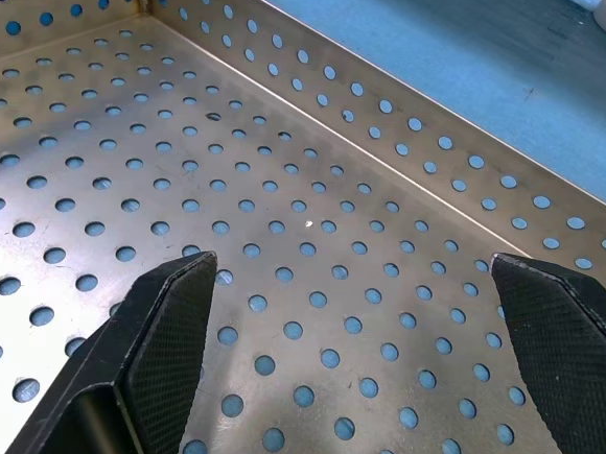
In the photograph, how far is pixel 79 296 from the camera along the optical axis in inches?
4.96

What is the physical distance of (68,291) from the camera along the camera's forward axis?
12.6 centimetres

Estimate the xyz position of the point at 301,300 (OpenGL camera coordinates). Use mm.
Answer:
(-1, -25, -143)

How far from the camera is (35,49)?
185mm

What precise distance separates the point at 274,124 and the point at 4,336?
0.13 meters

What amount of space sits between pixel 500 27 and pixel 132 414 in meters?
0.37

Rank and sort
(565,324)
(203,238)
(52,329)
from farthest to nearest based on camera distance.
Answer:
(203,238) > (52,329) > (565,324)

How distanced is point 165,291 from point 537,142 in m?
0.23

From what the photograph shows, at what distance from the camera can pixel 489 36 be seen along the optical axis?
30.4 centimetres

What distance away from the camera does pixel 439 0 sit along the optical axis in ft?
1.06

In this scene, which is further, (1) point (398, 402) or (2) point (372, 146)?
(2) point (372, 146)

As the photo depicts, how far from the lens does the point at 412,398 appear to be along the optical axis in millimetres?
130

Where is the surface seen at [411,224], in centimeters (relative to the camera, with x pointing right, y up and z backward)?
(4.6, 0.1, -17.6)

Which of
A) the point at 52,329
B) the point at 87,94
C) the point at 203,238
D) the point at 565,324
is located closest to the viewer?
the point at 565,324

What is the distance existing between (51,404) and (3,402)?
7.2 centimetres

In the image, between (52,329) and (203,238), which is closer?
(52,329)

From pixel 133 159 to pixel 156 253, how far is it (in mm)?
45

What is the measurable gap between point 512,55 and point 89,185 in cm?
29.1

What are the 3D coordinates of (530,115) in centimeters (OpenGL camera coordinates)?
(13.9, 6.8, -24.9)

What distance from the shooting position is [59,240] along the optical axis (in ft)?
0.45

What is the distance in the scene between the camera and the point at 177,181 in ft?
0.53

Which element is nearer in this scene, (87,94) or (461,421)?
(461,421)

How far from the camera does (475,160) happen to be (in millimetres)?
171
